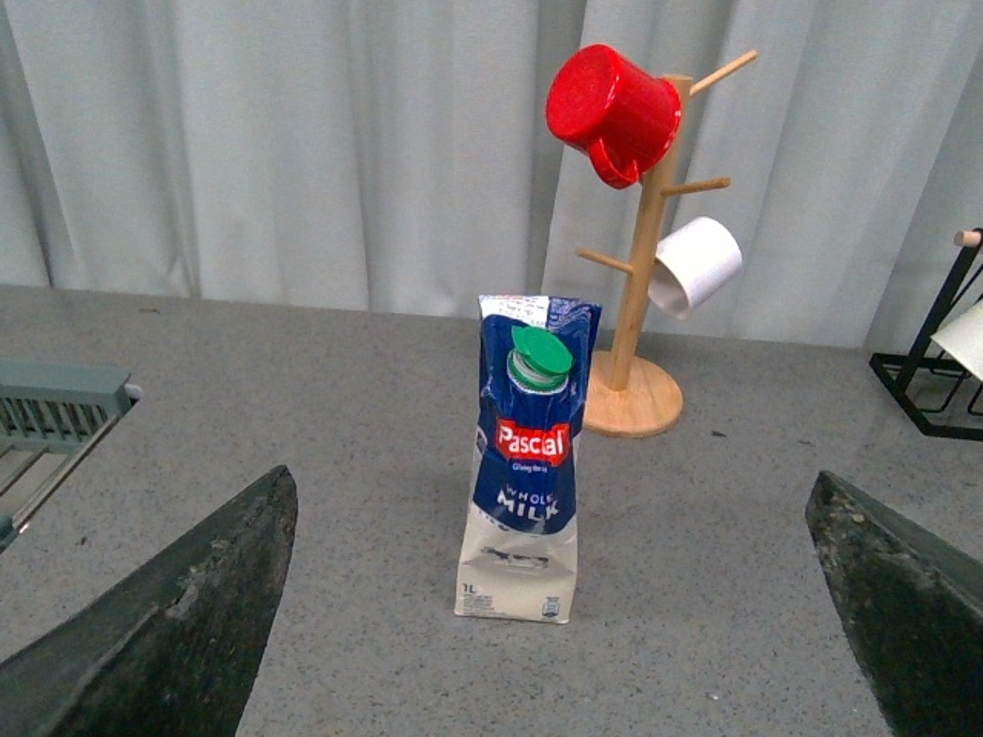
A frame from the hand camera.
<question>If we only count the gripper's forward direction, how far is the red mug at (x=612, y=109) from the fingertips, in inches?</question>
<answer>13.8 in from the fingertips.</answer>
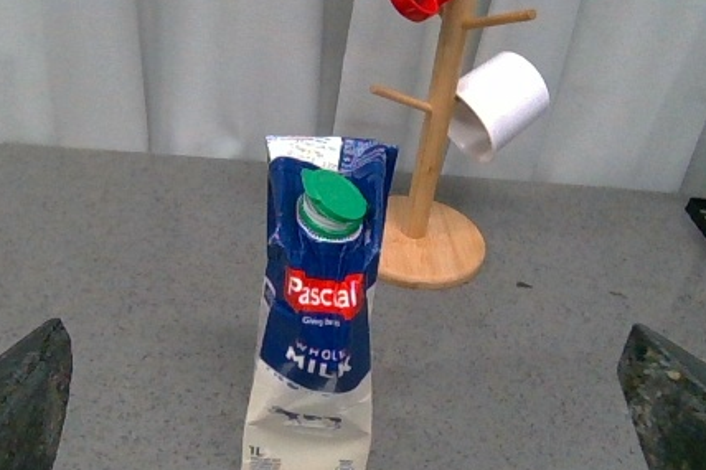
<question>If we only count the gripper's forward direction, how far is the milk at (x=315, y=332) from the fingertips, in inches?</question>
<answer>6.2 in from the fingertips.</answer>
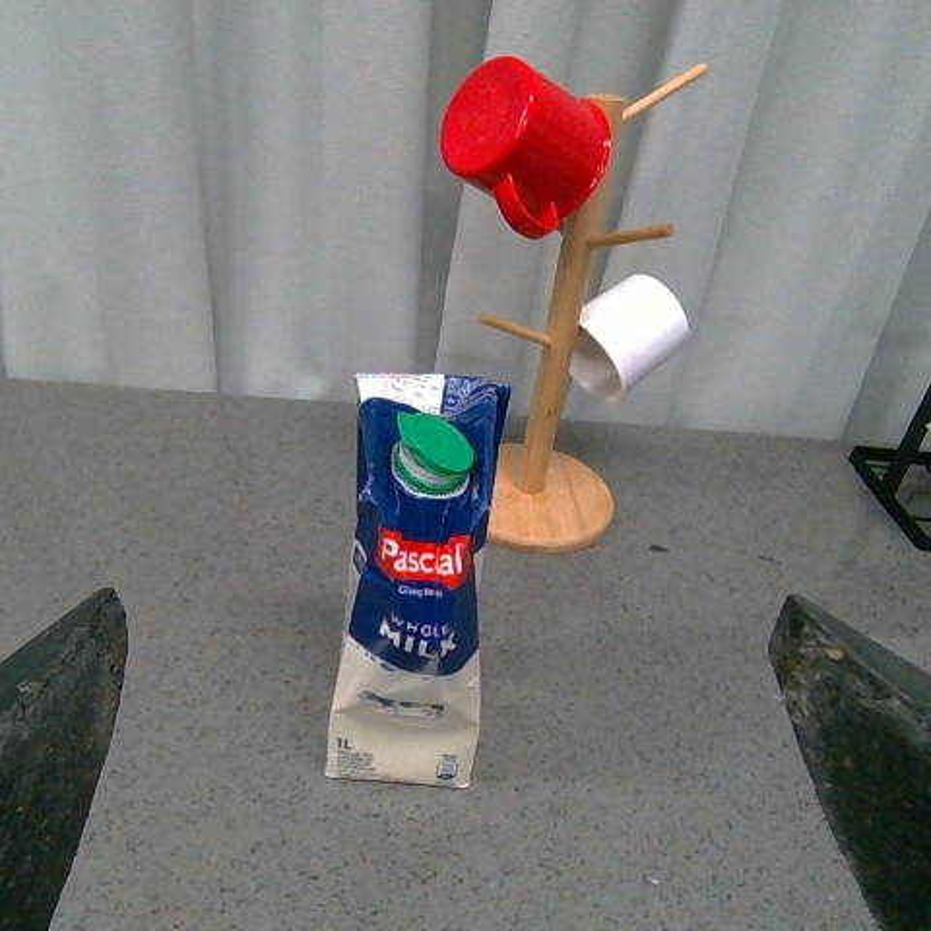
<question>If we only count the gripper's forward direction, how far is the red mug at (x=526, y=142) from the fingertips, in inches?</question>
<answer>13.9 in from the fingertips.</answer>
